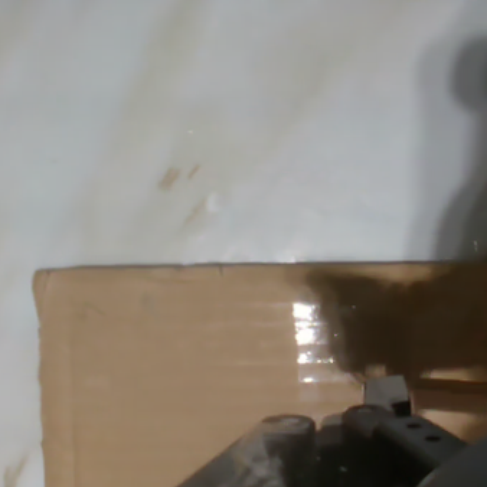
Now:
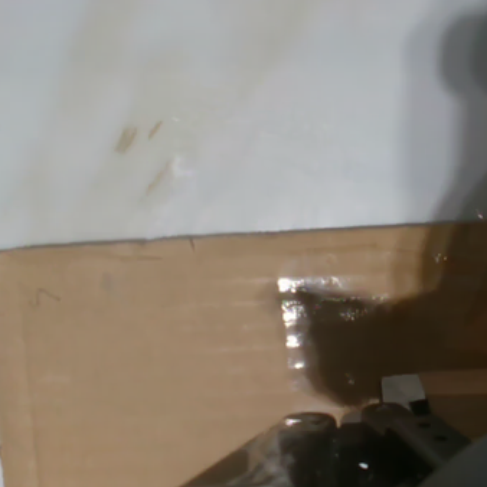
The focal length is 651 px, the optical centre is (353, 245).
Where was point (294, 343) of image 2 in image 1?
[305, 360]
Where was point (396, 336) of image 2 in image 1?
[393, 358]
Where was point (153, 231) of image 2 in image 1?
[187, 257]
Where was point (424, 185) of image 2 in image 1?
[422, 228]
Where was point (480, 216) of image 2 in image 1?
[469, 258]
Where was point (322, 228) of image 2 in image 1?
[333, 261]
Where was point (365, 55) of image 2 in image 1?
[376, 116]
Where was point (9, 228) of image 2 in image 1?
[63, 250]
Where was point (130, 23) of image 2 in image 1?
[177, 80]
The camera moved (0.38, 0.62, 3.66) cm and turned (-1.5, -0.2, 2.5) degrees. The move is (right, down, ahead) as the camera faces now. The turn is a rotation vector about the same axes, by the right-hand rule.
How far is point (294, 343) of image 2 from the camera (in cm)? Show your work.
Match in image 1: (305, 360)
Lens distortion: small
With the camera's turn undone = (305, 360) rotated by (1.5, 0.2, -2.5) degrees = (312, 344)
Parallax in x = 312 − 294 = 18 px
Pixels from centre = 312 − 353 = -41 px
Depth = (focal length × move right − pixels from centre × move ahead) ÷ parallax = (651 × 0.38 − (-41) × 3.66) ÷ 18 = (247.38 − (-150.06)) ÷ 18 = 397.44 ÷ 18 = 22.1 cm
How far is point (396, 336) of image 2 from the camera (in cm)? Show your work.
Match in image 1: (393, 358)
Lens distortion: small
With the camera's turn undone = (393, 358) rotated by (1.5, 0.2, -2.5) degrees = (400, 339)
Parallax in x = 400 − 396 = 4 px, too small to triangulate
Depth by eye ≈ 22.9 cm
